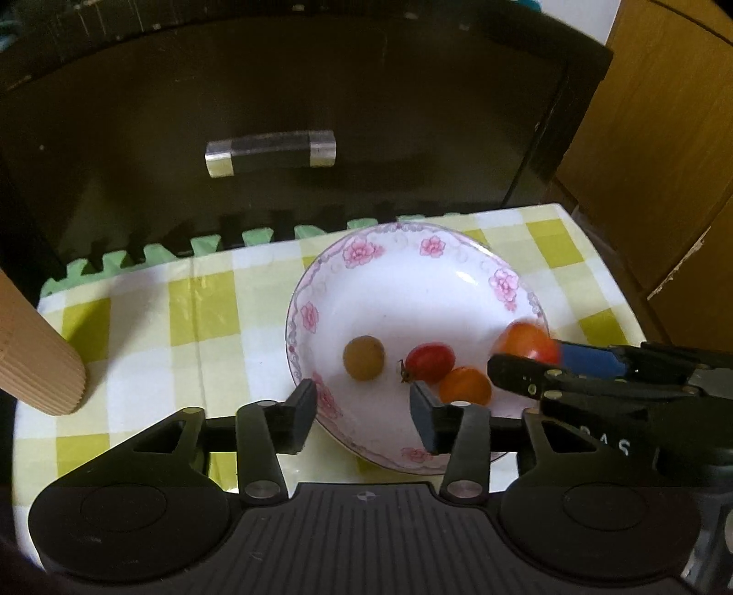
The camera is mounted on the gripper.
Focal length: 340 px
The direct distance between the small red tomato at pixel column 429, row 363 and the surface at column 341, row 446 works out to 0.077 meters.
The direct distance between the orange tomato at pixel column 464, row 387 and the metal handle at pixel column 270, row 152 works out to 0.196 meters.
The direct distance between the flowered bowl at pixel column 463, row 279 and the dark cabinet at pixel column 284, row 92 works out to 0.193 meters.
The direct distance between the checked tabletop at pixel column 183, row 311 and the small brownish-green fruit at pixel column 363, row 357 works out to 0.140 meters.
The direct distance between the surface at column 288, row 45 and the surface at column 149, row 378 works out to 0.239 meters.
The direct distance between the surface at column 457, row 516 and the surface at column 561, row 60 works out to 0.304 meters.
